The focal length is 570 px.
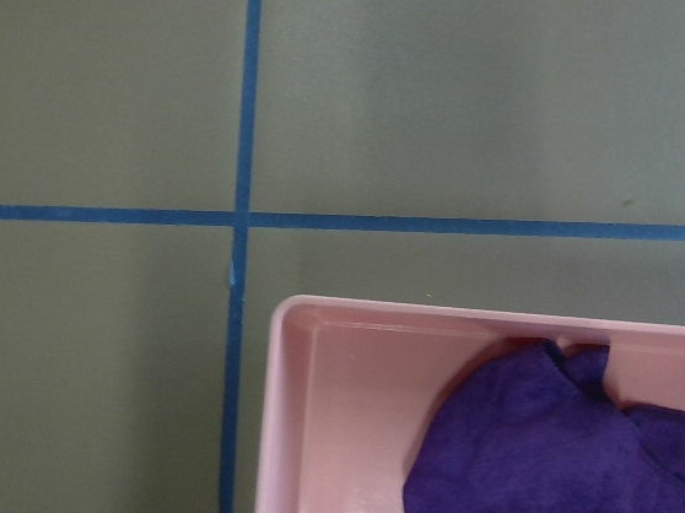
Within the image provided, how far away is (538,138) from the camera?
1.275ft

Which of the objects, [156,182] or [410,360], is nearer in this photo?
[410,360]

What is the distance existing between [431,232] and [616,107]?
0.156 meters

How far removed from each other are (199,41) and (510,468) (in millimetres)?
349

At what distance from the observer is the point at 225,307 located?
1.253 feet

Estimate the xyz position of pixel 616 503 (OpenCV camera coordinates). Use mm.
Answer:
(159, 143, 322)

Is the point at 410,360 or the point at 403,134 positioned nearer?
the point at 410,360

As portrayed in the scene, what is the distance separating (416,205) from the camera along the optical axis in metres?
0.386

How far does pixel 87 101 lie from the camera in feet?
1.326

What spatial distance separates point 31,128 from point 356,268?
0.248m

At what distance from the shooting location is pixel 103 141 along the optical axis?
1.312 ft

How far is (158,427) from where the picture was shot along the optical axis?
373mm

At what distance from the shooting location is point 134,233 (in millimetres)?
391

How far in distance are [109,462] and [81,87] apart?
257 millimetres

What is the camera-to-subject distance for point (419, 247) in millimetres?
382

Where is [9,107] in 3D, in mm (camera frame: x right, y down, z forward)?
(-234, -105, 406)

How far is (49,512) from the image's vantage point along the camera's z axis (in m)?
0.369

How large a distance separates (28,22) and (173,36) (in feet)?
0.347

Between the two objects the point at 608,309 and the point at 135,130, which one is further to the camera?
the point at 135,130

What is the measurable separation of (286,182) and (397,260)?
9.3 cm

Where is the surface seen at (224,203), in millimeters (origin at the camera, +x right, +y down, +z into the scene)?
(-81, -36, 391)
